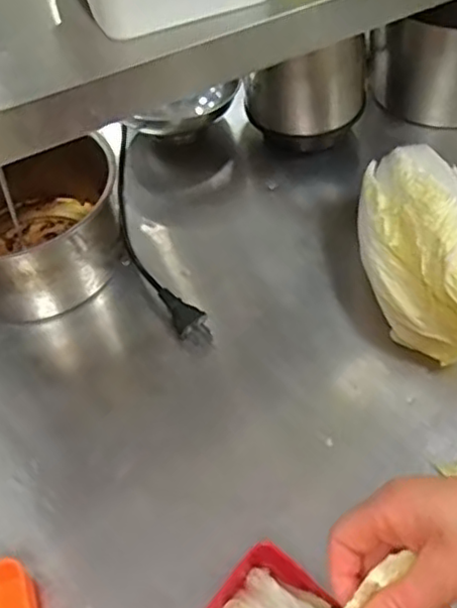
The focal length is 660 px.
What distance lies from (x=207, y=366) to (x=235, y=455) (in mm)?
87

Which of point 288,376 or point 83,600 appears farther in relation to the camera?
point 288,376

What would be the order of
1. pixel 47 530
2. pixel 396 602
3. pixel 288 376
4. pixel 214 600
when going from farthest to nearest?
pixel 288 376 → pixel 47 530 → pixel 214 600 → pixel 396 602

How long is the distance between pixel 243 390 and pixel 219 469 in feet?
0.237

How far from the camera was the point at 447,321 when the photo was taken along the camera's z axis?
1.834 ft

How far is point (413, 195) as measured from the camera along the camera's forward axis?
59.5cm

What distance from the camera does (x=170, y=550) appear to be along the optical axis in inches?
20.37

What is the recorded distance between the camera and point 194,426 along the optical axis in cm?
57.3

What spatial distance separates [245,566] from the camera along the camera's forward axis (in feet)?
1.588

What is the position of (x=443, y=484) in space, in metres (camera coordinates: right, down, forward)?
(0.111, 0.093, 0.340)

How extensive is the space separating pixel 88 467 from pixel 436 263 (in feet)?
1.112

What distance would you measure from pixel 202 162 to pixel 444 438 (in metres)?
0.448

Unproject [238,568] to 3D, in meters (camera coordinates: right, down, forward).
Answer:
(0.008, 0.187, 0.485)

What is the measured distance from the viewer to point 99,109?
0.406 m

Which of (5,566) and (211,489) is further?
(211,489)

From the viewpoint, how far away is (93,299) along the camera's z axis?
2.244 feet

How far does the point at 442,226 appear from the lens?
563 millimetres

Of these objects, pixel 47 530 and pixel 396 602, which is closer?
pixel 396 602

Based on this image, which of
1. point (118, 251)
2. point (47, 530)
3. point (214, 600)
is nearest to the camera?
point (214, 600)

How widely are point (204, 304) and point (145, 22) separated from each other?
28.9 centimetres

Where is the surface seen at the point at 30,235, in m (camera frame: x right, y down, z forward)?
(-0.212, -0.075, 0.721)

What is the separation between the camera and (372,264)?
611 mm
